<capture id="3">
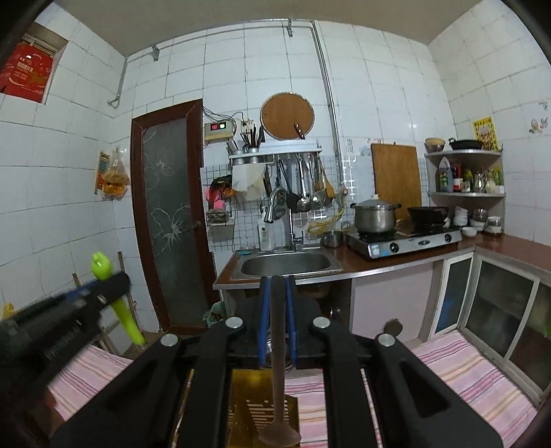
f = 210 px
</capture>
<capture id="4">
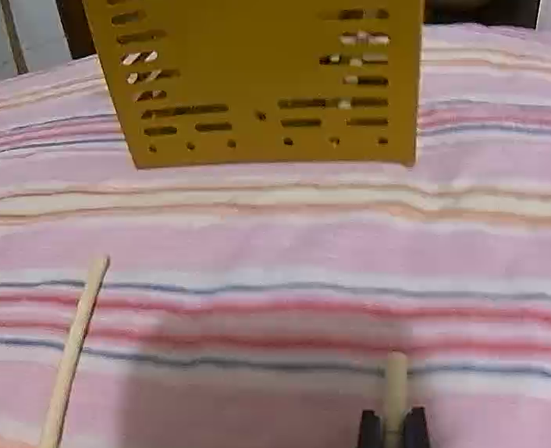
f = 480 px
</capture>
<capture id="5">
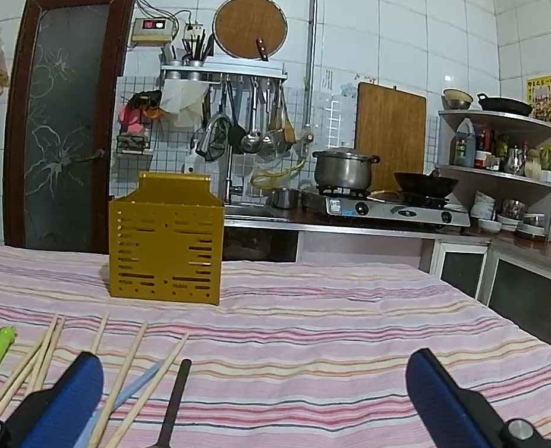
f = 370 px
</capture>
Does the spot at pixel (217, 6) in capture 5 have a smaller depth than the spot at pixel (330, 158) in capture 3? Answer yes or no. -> no
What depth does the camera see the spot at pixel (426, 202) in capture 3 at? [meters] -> 1.43 m
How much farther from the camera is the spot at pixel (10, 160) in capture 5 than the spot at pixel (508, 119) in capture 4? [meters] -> 1.31 m
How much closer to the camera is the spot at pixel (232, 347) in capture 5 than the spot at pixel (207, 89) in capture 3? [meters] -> 0.94 m
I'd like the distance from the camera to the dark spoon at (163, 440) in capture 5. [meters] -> 0.20 m
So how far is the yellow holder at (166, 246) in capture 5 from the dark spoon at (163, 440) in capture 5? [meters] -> 0.29 m
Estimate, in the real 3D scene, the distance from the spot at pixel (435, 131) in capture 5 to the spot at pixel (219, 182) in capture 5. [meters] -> 1.28 m
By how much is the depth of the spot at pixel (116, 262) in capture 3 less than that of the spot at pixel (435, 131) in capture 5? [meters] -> 0.58 m
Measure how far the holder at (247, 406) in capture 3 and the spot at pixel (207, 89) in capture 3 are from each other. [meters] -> 1.74 m
